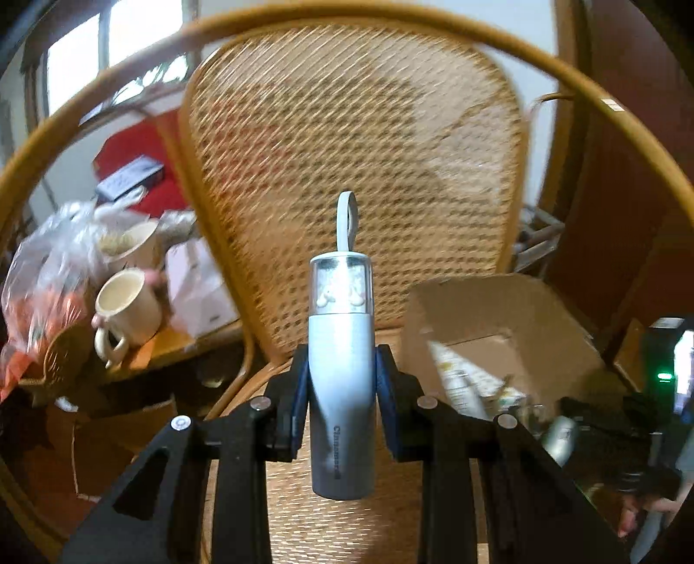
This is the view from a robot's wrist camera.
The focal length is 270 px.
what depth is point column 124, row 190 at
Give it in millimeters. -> 886 millimeters
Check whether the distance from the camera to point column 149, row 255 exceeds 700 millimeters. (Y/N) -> N
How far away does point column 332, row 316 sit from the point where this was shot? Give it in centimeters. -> 10.5 centimeters
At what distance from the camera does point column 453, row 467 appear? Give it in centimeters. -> 5.1 centimeters
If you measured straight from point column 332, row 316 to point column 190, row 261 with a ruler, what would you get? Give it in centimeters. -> 31.8 centimeters
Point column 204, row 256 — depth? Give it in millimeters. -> 347 millimeters
